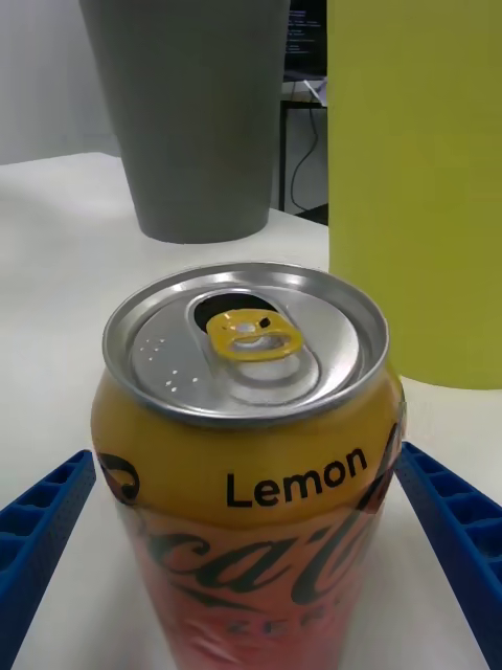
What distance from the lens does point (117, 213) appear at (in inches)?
22.71

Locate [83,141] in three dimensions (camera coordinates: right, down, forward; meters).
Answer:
(-0.524, -0.629, 1.305)

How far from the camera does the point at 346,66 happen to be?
203mm

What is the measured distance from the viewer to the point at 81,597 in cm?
15.7

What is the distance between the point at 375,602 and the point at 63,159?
3.403ft

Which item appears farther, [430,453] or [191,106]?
[191,106]

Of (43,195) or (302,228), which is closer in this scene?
(302,228)

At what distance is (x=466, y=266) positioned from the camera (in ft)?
0.68

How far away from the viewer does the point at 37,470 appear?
0.21 m

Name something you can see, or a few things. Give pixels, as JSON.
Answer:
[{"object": "can", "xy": [251, 461]}]

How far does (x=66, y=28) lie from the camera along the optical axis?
1.14 metres

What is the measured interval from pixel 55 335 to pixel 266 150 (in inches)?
11.27

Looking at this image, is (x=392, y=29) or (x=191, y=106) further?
(x=191, y=106)

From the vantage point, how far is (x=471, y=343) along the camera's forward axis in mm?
232

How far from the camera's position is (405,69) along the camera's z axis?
0.18 meters

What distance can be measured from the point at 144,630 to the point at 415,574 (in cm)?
10.7

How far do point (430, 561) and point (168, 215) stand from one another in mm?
395

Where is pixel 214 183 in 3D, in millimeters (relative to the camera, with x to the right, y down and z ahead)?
(-33, -160, 424)
